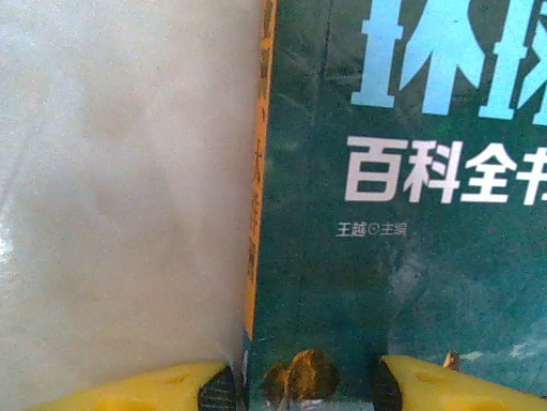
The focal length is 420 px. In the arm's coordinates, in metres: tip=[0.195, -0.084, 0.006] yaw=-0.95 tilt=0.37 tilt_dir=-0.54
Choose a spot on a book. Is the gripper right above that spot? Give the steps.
Book: pixel (443, 280)
Where the gripper would land: (301, 373)
Error right in the picture ≈ 0.026 m
Error up in the picture ≈ 0.024 m
Picture right, in the arm's axes = (cos(yaw), sin(yaw)) = (cos(-0.95), sin(-0.95)) = (0.582, -0.813)
Picture up, in the arm's axes = (-sin(yaw), cos(yaw)) = (0.813, 0.582)
Move = error right × picture right + error up × picture up = 0.026 × (0.582, -0.813) + 0.024 × (0.813, 0.582) = (0.035, -0.007) m
Target = tip + move = (0.195, -0.084) + (0.035, -0.007) = (0.230, -0.091) m
Length of the move = √(0.035² + (-0.007)²) = 0.036 m
Lined up (within 0.02 m)? 0.036 ≥ 0.02, so no
